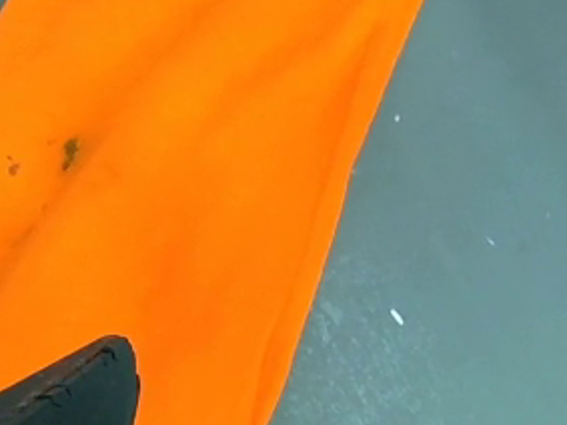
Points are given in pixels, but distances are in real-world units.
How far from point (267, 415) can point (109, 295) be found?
0.077 metres

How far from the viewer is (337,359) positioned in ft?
1.063

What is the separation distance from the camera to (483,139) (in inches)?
14.57

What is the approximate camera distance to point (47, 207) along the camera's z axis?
11.29 inches

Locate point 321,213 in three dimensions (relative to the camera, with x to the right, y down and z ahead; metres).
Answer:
(0.016, 0.001, 0.319)

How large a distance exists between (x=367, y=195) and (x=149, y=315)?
0.111 metres

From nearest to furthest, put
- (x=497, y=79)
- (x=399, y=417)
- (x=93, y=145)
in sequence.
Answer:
(x=93, y=145), (x=399, y=417), (x=497, y=79)

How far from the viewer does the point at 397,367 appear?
333 millimetres

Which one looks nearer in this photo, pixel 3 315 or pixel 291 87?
pixel 3 315

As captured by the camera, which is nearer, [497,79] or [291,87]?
[291,87]

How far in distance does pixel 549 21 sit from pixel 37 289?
0.283m

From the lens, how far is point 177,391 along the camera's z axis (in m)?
0.289

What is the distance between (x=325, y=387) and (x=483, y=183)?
124 mm

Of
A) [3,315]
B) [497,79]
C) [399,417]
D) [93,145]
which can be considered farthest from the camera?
[497,79]

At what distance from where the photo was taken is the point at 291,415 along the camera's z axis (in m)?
0.313

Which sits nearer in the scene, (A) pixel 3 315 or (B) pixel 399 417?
(A) pixel 3 315

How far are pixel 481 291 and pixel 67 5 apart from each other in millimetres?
212

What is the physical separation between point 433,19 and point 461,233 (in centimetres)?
10.4

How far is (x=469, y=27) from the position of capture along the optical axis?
380 mm

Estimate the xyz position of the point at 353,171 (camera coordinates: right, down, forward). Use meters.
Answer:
(0.031, -0.018, 0.343)

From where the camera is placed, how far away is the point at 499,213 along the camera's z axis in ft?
1.199

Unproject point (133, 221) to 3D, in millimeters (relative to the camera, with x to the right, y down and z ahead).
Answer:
(-55, 4, 295)

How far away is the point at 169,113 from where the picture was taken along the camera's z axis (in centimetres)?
30.8
